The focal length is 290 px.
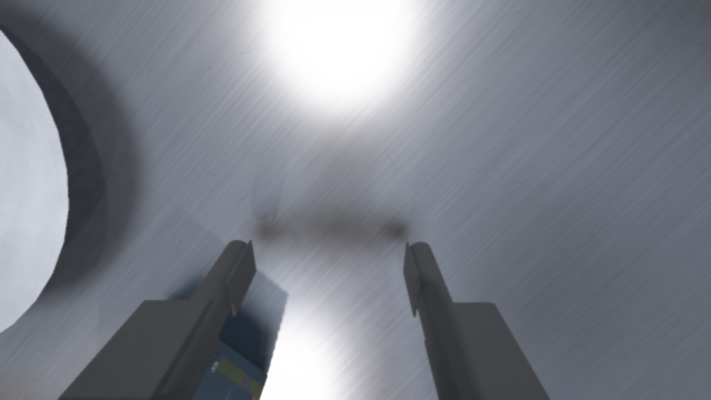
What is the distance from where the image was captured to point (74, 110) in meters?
0.138

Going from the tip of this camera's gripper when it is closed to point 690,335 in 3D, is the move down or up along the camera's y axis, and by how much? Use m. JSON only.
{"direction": "down", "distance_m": 0.053}

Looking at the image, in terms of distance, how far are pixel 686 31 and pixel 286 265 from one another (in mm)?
228

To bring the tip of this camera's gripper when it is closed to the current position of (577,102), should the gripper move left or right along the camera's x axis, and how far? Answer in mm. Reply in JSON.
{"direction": "right", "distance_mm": 122}

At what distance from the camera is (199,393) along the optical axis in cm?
12.9

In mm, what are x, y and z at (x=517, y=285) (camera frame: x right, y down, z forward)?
(89, 47, 161)

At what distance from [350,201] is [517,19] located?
11.7 cm

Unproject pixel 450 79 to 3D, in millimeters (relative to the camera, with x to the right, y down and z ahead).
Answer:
(46, -58, 142)

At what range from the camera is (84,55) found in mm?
135

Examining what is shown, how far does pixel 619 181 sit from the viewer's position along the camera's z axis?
0.153m

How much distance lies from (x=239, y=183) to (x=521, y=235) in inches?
5.87

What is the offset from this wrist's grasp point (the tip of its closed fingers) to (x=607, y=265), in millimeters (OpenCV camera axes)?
(150, 10, 28)

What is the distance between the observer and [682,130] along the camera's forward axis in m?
0.150

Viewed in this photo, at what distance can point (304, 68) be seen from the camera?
0.455ft

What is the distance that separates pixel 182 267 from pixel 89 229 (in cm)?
4.9

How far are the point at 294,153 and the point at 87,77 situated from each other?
0.101m

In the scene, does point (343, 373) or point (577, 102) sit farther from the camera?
point (343, 373)

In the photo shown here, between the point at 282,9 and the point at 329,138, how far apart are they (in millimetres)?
61

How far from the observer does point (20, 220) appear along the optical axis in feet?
0.460

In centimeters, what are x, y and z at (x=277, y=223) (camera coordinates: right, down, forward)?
(-4.0, 1.2, 15.1)

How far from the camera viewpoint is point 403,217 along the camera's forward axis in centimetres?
15.3

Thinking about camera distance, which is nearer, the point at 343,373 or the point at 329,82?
the point at 329,82

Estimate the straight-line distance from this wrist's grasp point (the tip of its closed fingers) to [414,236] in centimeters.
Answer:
4.8

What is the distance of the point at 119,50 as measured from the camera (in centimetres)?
13.5
